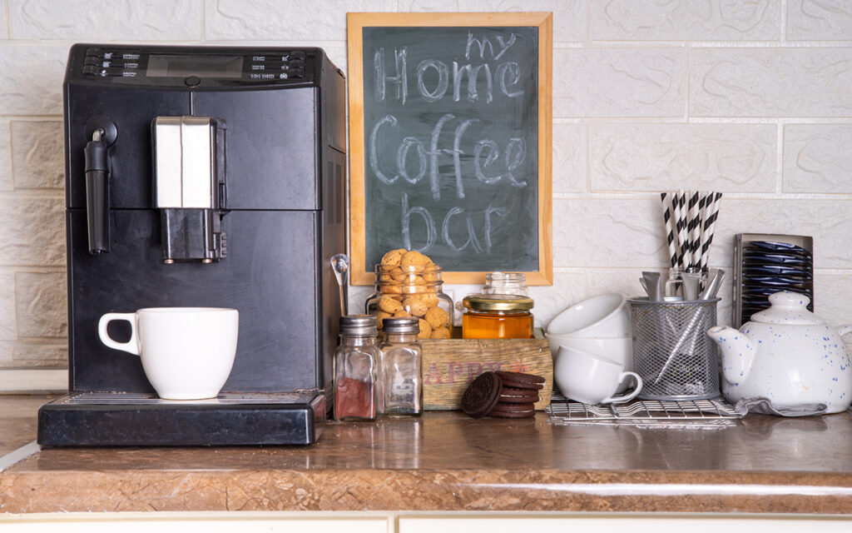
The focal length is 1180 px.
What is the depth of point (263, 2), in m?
1.239
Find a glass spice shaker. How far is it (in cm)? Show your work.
Location: (357, 370)
Edge pixels: (357, 315), (357, 420)
Apparent span = 420 - 315 = 105 px
Real span ~ 9.3 cm
Depth = focal length * real span / apparent span = 1180 * 9.3 / 105 = 104.5 cm
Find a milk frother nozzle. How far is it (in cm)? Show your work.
Location: (97, 191)
Edge pixels: (97, 128), (97, 254)
Apparent span = 254 - 128 = 126 px
Real span ~ 10.5 cm
Depth = focal length * real span / apparent span = 1180 * 10.5 / 126 = 98.3 cm
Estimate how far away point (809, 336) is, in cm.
107.5
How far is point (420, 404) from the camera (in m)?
1.066
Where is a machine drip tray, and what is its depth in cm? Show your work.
Location: (181, 420)
Edge pixels: (38, 422), (324, 417)
Apparent span = sqrt((324 - 38)**2 + (422 - 417)**2) = 286 px
Real span ~ 23.0 cm
Depth = focal length * real span / apparent span = 1180 * 23.0 / 286 = 94.9 cm
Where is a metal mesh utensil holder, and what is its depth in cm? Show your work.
Location: (675, 349)
Edge pixels: (662, 302), (690, 399)
Apparent span = sqrt((690 - 662)**2 + (399 - 302)**2) = 101 px
Real span ~ 9.6 cm
Depth = focal length * real span / apparent span = 1180 * 9.6 / 101 = 112.2 cm
